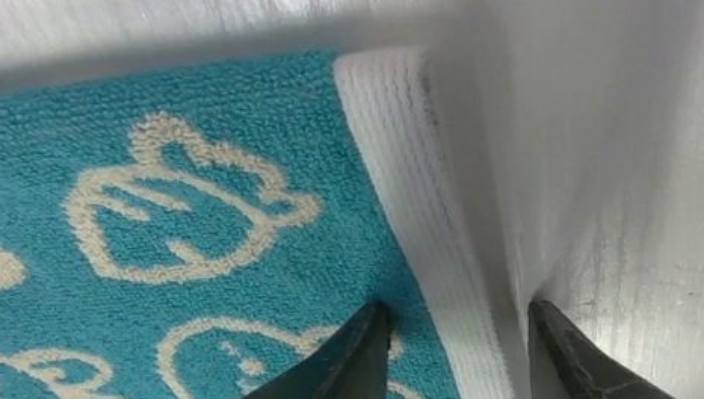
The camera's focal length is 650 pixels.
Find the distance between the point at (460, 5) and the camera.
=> Its depth is about 0.105 meters.
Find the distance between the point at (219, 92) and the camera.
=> Its depth is about 0.121 meters.
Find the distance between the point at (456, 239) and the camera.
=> Its depth is about 0.128 meters.
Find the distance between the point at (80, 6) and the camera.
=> Its depth is about 0.122 meters.
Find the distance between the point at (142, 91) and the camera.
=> Its depth is about 0.125 meters.
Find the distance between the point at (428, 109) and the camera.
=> Its depth is about 0.113 meters.
